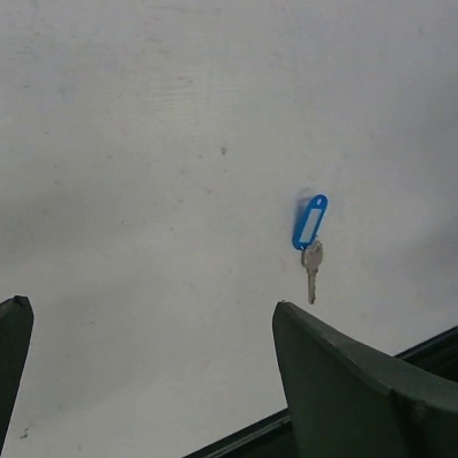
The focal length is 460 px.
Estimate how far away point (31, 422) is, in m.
0.277
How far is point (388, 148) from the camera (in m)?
0.414
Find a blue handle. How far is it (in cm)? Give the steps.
Location: (307, 229)
Opposite edges: (299, 250), (319, 194)
Apparent size = √((319 - 299)² + (250 - 194)²) = 59 px
Physical size ≈ 4.7 cm
Distance from the camera = focal length × physical size / apparent size = 460 × 4.7 / 59 = 36.6 cm
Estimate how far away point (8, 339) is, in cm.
13.1
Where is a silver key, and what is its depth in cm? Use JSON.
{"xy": [312, 257], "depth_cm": 37.9}
